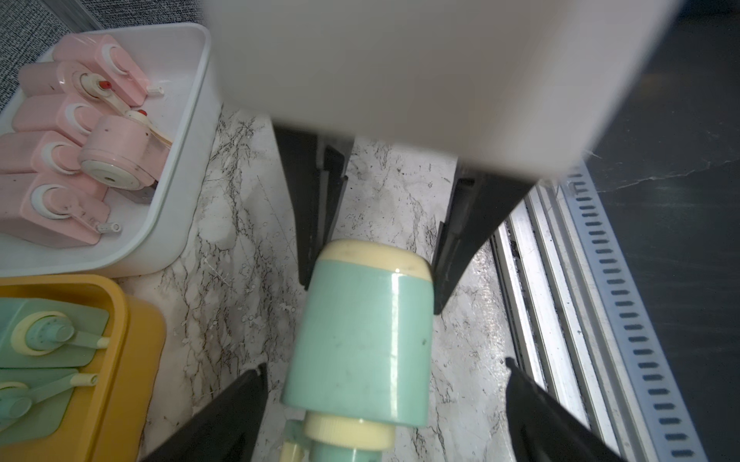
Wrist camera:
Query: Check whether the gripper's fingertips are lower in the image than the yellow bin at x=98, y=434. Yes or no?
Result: no
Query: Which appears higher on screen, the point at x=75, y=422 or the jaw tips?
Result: the jaw tips
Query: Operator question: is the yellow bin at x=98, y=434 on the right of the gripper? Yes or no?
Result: no
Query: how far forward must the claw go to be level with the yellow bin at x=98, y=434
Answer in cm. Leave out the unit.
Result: 4.9
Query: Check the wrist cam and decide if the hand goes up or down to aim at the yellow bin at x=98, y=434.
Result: down
